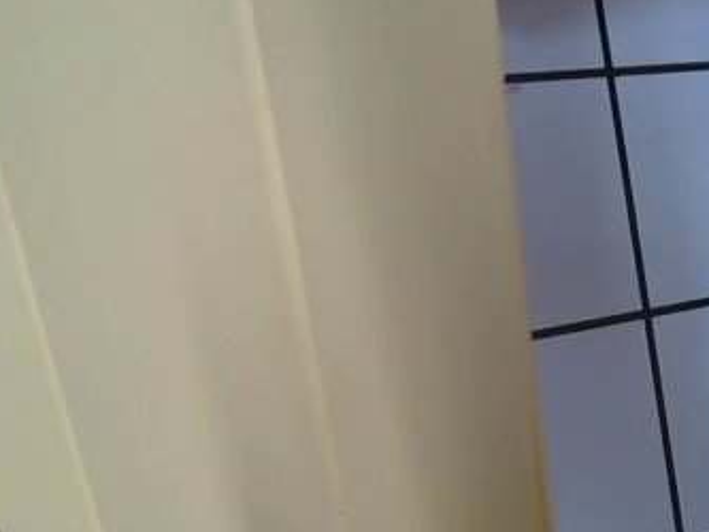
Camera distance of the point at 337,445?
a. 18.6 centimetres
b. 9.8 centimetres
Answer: b
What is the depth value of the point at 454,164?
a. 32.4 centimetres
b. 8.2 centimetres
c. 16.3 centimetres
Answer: b
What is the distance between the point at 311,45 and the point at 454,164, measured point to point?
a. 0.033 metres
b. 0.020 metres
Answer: b
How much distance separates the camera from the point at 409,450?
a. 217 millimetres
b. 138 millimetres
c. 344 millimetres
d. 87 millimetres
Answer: d
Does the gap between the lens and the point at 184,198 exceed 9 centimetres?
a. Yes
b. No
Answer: a
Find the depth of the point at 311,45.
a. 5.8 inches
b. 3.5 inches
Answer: b
